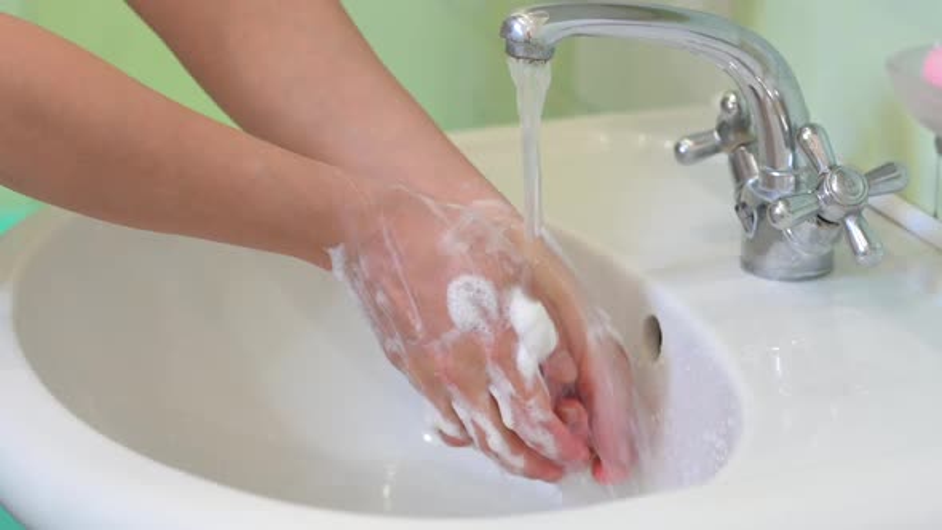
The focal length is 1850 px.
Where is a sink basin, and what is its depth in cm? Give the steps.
Position in the image: (313, 375)
Edge pixels: (13, 318), (735, 439)
Size in the image = √((735 - 13)² + (439 - 318)²) = 732 px
Physical size ≈ 36.7 cm
Depth = focal length × physical size / size in the image = 1850 × 36.7 / 732 = 92.8 cm
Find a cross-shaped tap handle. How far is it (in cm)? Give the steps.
Position in the image: (839, 195)
Edge pixels: (797, 138), (882, 245)
Size in the image = √((882 - 797)² + (245 - 138)²) = 137 px
Physical size ≈ 6.1 cm
Depth = focal length × physical size / size in the image = 1850 × 6.1 / 137 = 82.4 cm
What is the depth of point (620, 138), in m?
1.058
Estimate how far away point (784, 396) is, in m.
0.763
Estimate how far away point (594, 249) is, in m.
0.922
